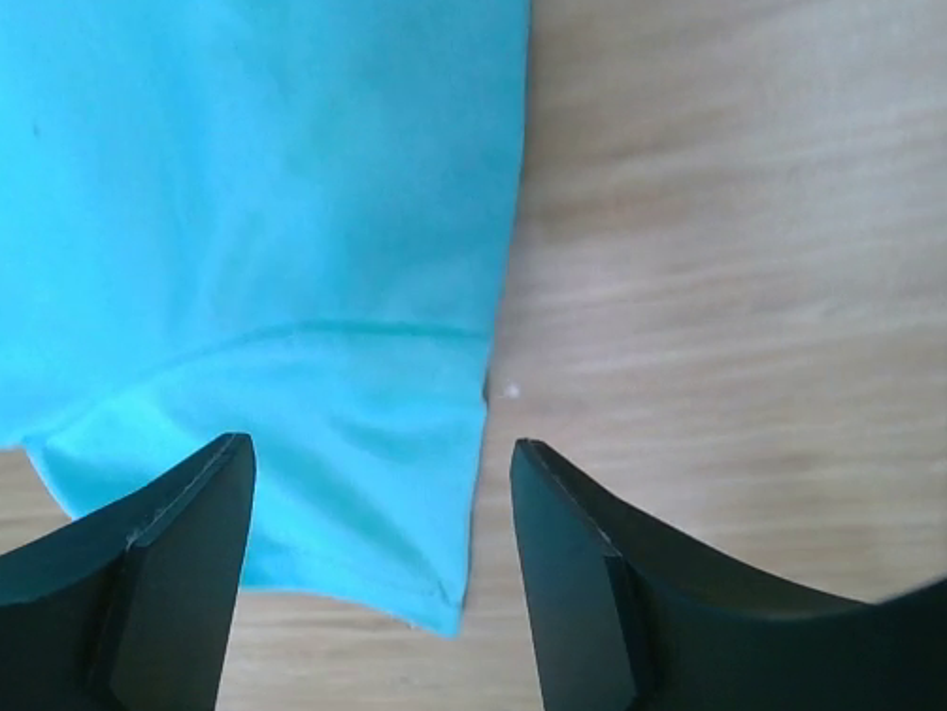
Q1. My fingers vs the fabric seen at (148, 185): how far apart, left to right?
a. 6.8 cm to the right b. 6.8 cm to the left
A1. b.

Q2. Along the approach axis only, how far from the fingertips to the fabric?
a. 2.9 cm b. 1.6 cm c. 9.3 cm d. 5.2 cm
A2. c.

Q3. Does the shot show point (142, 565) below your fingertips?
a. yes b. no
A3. a.

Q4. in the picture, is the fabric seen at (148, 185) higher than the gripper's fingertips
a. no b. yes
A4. b.

